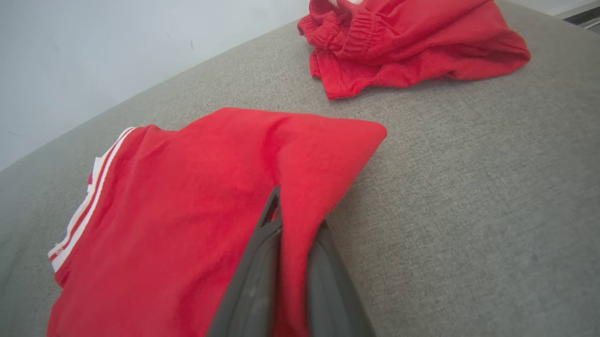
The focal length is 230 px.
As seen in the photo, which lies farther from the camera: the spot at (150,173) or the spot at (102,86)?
Probably the spot at (102,86).
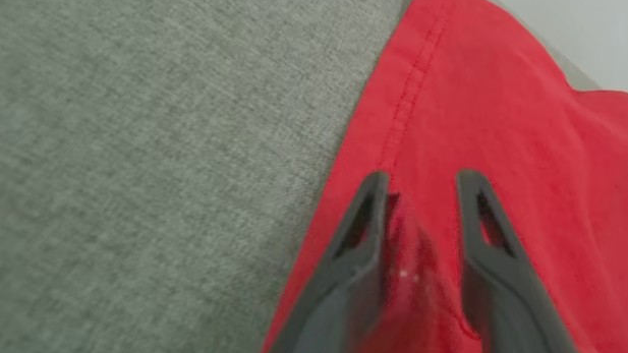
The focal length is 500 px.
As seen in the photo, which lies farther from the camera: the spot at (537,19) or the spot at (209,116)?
Probably the spot at (537,19).
